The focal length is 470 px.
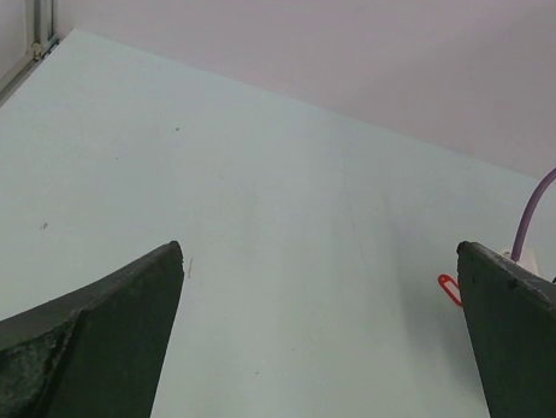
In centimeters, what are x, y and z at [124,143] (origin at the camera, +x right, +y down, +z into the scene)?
(-18.1, -7.7, 57.5)

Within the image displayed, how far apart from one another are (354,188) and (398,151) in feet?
0.517

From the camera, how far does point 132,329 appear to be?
115 millimetres

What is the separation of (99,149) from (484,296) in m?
0.511

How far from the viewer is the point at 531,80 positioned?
2.374 feet

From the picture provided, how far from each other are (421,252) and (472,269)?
1.610 feet

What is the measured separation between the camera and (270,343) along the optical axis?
17.54 inches

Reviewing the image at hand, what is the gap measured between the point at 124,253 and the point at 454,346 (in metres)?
0.362

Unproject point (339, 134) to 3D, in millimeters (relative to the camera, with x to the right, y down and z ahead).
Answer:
(100, -119, 744)

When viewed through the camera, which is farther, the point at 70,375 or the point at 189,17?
the point at 189,17

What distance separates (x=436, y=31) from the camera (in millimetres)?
680

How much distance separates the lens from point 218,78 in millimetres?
744

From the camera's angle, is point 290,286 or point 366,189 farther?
point 366,189

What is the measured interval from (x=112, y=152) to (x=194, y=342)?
256 mm

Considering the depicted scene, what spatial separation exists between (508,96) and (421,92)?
148 mm

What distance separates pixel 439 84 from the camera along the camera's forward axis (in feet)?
2.426

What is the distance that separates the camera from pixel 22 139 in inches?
20.84

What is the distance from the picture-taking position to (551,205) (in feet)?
2.637

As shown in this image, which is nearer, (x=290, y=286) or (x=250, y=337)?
(x=250, y=337)

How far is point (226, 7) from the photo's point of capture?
679mm

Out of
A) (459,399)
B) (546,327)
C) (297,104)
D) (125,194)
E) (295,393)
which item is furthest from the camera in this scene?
(297,104)

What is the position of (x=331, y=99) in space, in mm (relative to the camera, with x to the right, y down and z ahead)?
(89, -182, 771)

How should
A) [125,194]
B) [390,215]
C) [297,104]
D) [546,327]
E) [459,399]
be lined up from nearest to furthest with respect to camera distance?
1. [546,327]
2. [459,399]
3. [125,194]
4. [390,215]
5. [297,104]
